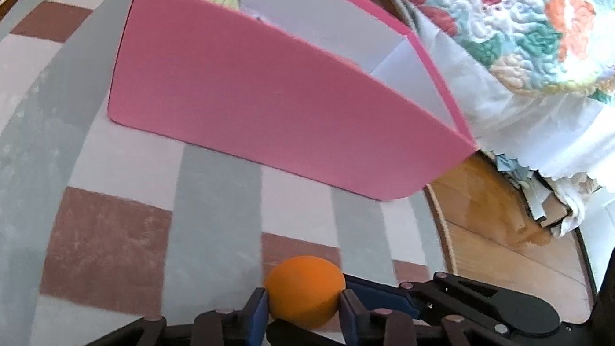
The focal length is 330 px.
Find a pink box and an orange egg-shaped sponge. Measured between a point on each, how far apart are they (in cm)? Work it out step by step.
Pink box: pixel (289, 124), depth ~ 21.7 cm
Orange egg-shaped sponge: pixel (303, 292), depth ~ 14.3 cm
Difference across the image ~ 9.7 cm
Depth difference = 21.7 - 14.3 = 7.4 cm
Total distance = sqrt(difference across the image**2 + depth difference**2) = sqrt(9.7**2 + 7.4**2) = 12.2 cm
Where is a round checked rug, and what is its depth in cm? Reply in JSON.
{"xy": [100, 222], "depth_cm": 16.3}
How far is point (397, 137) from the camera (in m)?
0.23
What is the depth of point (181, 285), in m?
0.18
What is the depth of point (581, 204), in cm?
67.6
